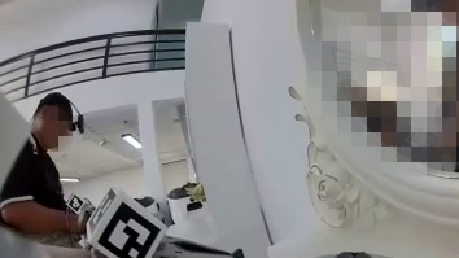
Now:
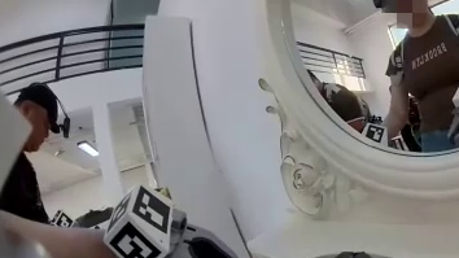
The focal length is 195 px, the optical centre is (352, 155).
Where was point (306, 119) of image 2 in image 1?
[333, 130]
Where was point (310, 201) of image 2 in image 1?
[334, 214]
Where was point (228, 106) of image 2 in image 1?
[263, 112]
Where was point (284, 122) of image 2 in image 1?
[312, 131]
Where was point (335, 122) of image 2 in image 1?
[362, 135]
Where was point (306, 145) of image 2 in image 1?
[332, 157]
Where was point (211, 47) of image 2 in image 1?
[249, 54]
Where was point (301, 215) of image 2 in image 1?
[324, 227]
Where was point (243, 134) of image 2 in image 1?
[275, 139]
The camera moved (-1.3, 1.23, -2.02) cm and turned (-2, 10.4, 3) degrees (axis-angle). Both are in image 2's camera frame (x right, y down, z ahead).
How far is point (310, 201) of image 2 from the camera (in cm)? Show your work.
Match in image 1: (334, 214)
Lens distortion: small
With the camera's turn undone = (334, 214) rotated by (2, -10.4, -3) degrees = (301, 210)
Shift in x = 301 − 310 = -9 px, too small to triangulate
Depth ≈ 38.7 cm
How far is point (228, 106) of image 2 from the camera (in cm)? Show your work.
Match in image 1: (263, 112)
Lens distortion: too large to triangulate
Depth ≈ 60.9 cm
